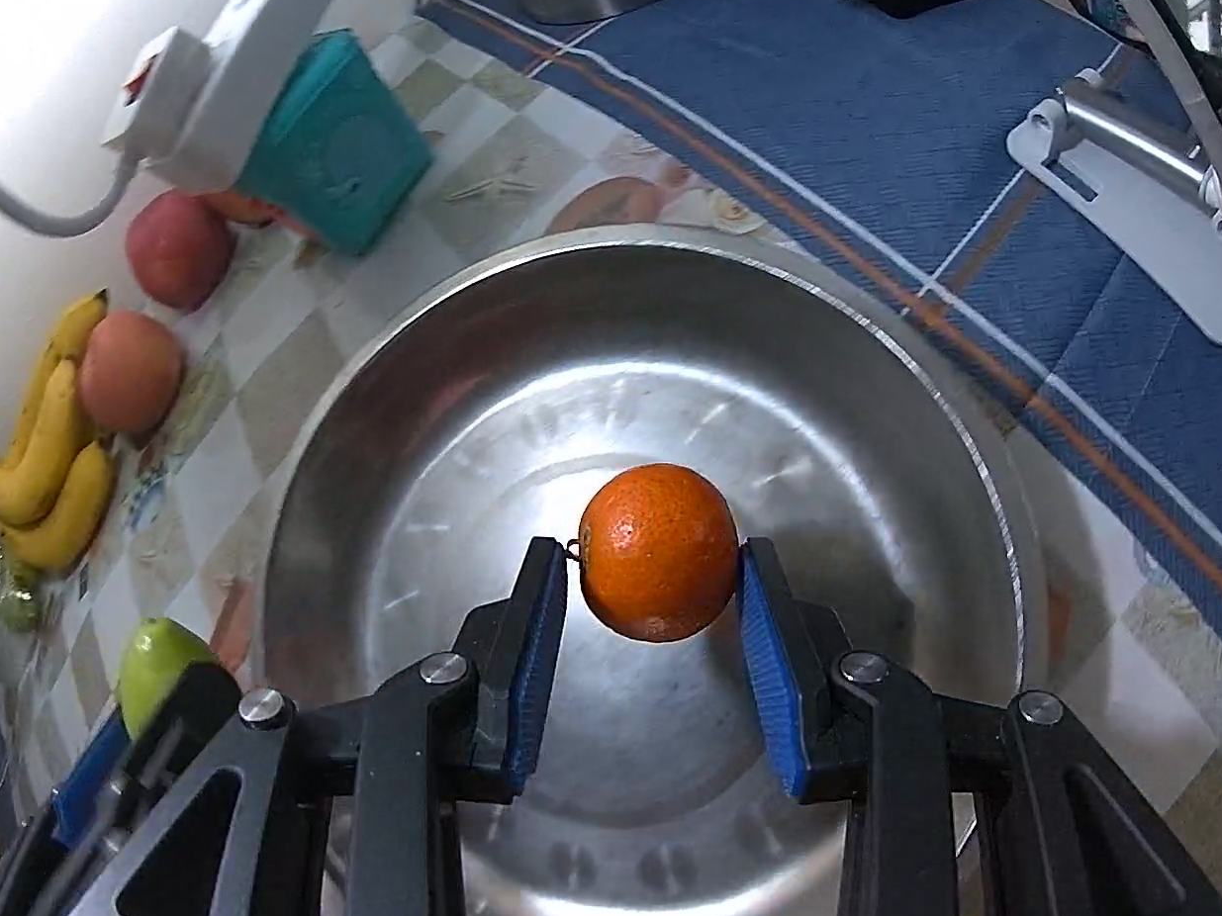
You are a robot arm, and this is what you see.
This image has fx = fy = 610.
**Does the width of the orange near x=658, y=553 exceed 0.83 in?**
yep

